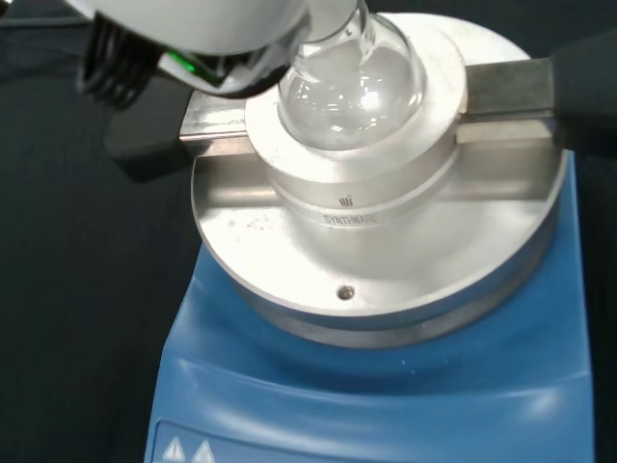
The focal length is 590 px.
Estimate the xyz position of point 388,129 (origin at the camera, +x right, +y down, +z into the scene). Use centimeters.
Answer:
(2.5, -3.3, 18.7)

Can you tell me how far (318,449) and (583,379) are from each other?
0.303 ft

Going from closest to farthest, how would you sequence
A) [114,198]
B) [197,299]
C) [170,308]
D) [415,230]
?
[415,230], [197,299], [170,308], [114,198]

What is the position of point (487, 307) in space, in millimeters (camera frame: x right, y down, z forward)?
(62, 26, 209)

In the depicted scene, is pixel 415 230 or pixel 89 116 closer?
pixel 415 230

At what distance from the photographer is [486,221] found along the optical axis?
19.9 cm

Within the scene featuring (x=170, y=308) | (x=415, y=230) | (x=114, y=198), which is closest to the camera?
(x=415, y=230)

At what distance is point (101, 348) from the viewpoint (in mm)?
317

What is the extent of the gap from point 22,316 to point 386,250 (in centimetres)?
23.9

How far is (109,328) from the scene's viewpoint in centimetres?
32.3

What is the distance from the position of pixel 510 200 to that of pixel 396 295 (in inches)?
2.01

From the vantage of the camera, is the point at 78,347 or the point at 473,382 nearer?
the point at 473,382

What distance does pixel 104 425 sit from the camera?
0.967ft

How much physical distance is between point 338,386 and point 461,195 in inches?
3.24

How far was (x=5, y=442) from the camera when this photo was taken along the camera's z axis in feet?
0.994

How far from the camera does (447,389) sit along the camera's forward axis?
8.12 inches

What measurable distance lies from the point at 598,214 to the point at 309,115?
0.176 meters

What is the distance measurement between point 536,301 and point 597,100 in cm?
7.4

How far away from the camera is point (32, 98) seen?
0.442 meters

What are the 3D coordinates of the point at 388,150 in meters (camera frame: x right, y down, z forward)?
(0.025, -0.026, 0.188)

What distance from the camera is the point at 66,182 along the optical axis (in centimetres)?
38.8

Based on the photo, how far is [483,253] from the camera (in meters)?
0.193

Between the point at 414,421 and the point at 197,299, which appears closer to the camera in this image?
the point at 414,421
